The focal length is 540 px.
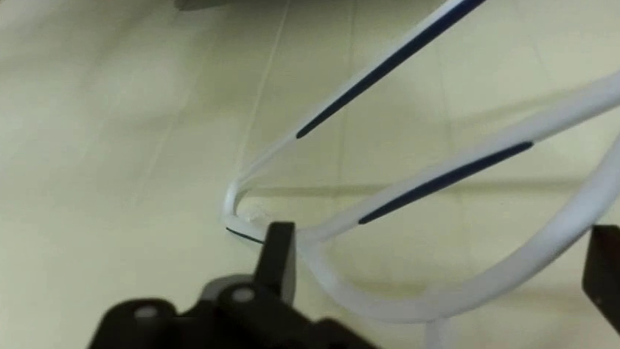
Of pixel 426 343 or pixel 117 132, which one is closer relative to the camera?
pixel 426 343

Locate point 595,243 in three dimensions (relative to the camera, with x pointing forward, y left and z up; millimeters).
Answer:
(150, -81, -20)

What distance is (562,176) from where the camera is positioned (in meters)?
0.338

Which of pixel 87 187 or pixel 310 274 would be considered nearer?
pixel 310 274

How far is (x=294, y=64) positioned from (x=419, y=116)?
17.4cm

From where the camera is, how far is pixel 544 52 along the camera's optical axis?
0.453 meters

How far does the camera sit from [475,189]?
1.146 ft

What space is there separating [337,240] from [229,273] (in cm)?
7.3

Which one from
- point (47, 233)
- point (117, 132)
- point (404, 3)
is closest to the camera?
point (47, 233)

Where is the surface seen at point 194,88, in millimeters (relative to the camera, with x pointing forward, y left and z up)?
(573, 120, 90)

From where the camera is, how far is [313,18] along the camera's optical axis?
63.7 centimetres

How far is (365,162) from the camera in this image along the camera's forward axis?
40.2 centimetres

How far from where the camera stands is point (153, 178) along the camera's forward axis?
1.518ft

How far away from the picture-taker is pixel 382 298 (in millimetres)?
305

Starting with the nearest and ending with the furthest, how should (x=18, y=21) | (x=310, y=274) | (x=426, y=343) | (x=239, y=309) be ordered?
(x=239, y=309)
(x=426, y=343)
(x=310, y=274)
(x=18, y=21)

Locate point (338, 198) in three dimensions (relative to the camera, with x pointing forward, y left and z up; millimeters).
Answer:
(380, -20, -17)

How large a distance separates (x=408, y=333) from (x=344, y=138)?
0.620 feet

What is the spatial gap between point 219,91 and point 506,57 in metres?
0.278

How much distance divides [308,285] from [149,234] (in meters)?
0.145

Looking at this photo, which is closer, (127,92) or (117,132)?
(117,132)

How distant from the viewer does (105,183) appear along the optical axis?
476 millimetres

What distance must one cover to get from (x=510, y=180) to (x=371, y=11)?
329mm

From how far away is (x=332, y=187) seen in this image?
1.284ft
